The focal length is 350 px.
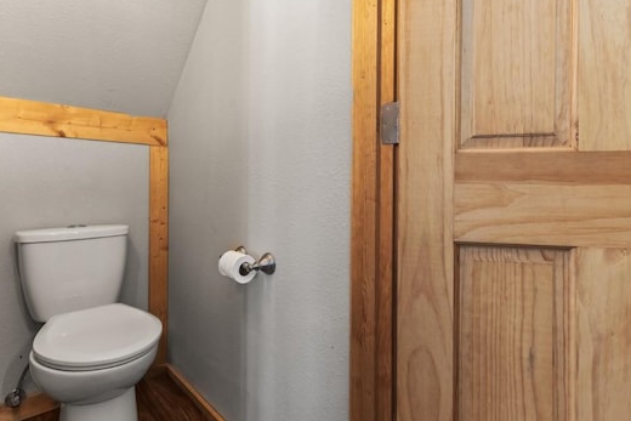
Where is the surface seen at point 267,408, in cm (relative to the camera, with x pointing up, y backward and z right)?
(-65, -115, -15)

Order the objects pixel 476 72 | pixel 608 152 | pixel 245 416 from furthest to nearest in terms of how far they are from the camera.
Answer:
1. pixel 245 416
2. pixel 476 72
3. pixel 608 152

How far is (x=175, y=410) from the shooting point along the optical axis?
1555 mm

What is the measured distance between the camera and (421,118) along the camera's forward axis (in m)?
0.68

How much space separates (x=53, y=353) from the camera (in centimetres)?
107

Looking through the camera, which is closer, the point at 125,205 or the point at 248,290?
the point at 248,290

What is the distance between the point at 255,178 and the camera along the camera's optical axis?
120 centimetres

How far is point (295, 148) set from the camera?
40.1 inches

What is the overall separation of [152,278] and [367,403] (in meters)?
1.43

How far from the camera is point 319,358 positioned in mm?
953

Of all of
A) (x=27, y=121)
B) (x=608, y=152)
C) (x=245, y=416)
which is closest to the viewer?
(x=608, y=152)

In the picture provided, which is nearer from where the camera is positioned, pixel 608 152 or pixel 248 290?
pixel 608 152

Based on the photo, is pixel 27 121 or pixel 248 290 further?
pixel 27 121

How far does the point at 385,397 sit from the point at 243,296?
2.19ft

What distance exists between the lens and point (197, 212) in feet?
5.27

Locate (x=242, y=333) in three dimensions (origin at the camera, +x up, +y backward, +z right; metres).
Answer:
(-0.45, -1.29, -0.27)

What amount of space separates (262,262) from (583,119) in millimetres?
893

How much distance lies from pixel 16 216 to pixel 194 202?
71 cm

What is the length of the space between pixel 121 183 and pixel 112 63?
560 mm

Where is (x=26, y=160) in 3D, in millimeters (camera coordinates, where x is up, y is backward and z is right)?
(215, -1515, -1236)

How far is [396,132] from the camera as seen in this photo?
731mm

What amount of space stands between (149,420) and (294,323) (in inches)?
37.7

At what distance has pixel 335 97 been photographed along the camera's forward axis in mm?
887
